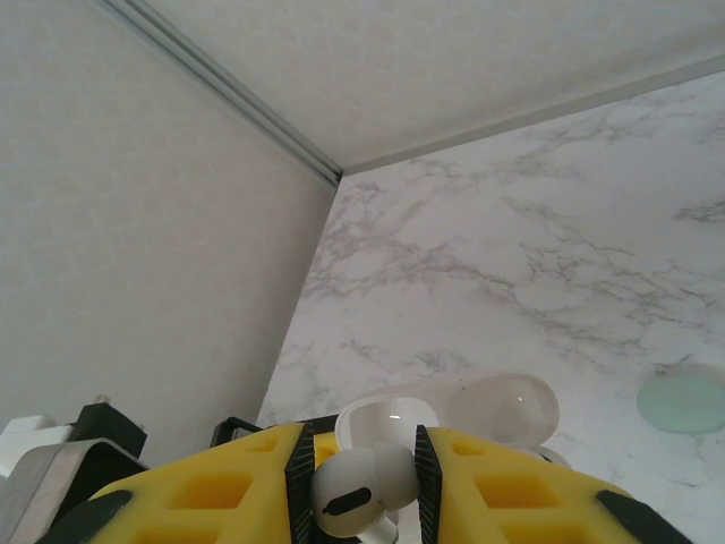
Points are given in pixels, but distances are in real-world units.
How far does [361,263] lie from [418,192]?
143 mm

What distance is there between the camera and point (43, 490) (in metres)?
0.11

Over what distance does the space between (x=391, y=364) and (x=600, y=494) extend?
0.52 m

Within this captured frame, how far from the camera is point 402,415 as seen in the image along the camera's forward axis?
0.404 ft

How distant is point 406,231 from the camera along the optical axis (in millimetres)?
673

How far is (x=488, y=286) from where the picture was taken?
0.53 meters

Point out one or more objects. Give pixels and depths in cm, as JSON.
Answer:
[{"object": "open case", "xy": [391, 418], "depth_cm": 12.4}]

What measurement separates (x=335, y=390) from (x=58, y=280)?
0.39 metres

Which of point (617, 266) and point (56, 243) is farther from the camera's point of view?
point (56, 243)

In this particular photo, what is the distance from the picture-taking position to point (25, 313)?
54.3cm

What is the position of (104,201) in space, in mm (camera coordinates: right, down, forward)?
(-365, -99, 618)

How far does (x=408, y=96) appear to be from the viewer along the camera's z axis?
668 millimetres

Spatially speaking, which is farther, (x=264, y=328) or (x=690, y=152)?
(x=264, y=328)

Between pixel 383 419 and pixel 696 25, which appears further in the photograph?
pixel 696 25

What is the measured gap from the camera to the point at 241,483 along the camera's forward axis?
6.9cm

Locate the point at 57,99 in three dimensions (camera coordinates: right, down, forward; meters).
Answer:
(-0.407, -0.229, 0.581)

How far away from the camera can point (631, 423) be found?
37.3 cm

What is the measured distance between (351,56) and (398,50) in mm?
72
